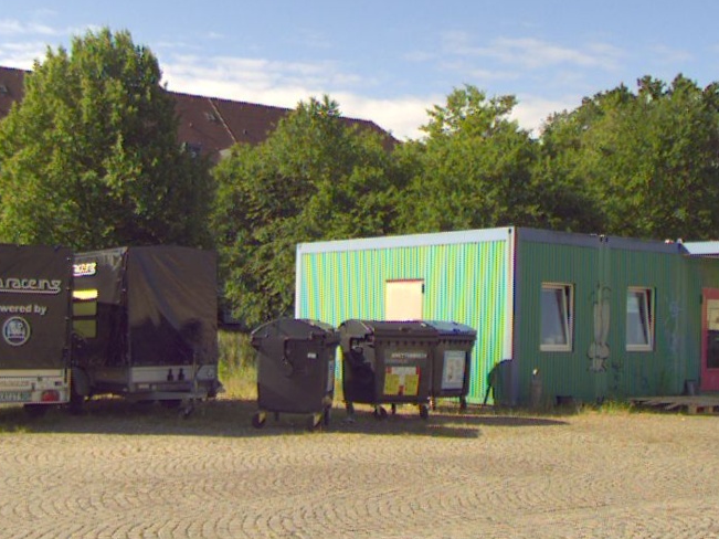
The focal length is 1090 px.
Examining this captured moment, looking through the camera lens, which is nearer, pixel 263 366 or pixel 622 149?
pixel 263 366

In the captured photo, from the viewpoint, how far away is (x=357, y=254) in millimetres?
21811

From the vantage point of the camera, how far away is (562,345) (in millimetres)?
19891

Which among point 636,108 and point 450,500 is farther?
point 636,108

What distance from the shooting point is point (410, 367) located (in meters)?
16.5

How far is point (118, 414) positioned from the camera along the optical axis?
14593 millimetres

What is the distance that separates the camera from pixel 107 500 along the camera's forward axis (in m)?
8.43

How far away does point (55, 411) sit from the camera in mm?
14911

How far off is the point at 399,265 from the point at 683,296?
5.93 meters

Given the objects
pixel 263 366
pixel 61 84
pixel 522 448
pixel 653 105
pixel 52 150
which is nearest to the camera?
pixel 522 448

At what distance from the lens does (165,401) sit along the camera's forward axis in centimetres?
1674

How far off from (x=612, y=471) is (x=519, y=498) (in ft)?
7.24

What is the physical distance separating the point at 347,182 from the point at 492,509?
2211 inches

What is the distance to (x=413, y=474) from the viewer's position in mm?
10387

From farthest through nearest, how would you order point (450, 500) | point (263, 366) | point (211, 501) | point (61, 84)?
1. point (61, 84)
2. point (263, 366)
3. point (450, 500)
4. point (211, 501)

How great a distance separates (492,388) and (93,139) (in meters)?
31.2

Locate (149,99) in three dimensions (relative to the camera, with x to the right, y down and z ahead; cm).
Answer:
(-824, -632, 4212)

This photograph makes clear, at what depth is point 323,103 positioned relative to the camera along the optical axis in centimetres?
6930

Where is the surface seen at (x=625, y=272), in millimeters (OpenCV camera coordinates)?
(4957, 60, 21119)

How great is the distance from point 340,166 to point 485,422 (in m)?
53.9

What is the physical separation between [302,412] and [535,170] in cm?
3313

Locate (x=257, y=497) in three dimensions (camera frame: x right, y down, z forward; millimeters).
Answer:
(-847, 1805, 8857)

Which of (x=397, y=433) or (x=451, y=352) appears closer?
(x=397, y=433)
